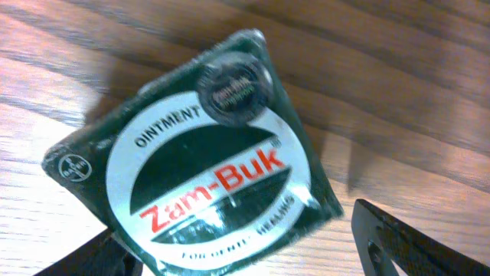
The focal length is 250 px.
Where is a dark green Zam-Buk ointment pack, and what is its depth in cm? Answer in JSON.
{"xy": [193, 169], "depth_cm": 6.6}
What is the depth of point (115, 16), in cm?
7.2
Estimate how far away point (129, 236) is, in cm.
6.8
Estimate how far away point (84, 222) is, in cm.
9.6
